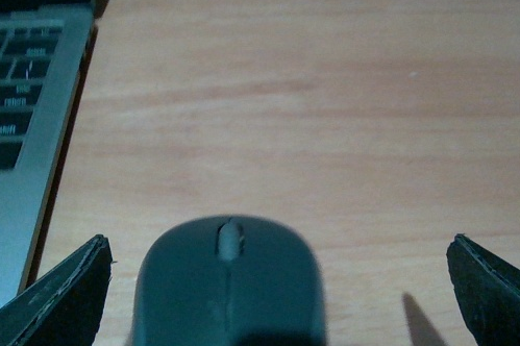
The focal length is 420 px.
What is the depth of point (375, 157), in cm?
18.9
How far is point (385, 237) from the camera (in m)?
0.164
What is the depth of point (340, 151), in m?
0.191
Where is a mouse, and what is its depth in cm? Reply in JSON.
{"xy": [229, 312], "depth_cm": 10.5}
